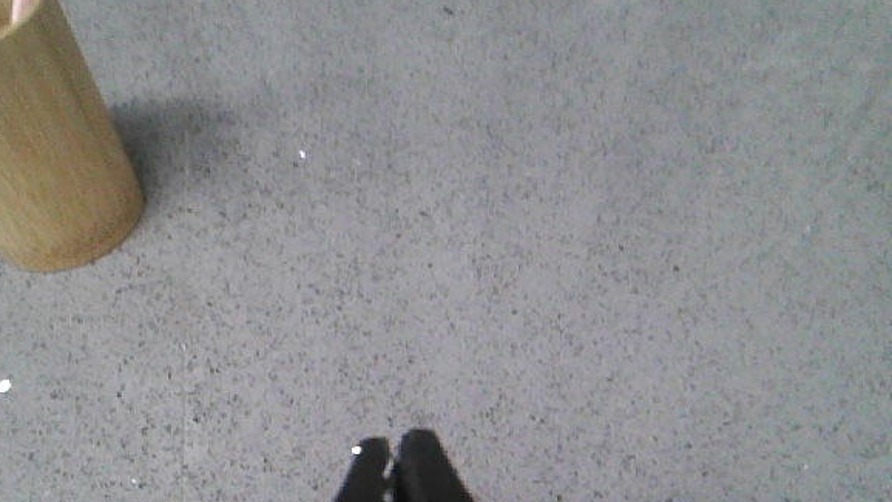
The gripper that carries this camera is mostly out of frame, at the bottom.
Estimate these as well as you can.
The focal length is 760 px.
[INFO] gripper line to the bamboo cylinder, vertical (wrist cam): 30 millimetres up
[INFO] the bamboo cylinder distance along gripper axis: 202 millimetres
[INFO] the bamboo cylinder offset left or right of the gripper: 154 millimetres to the left
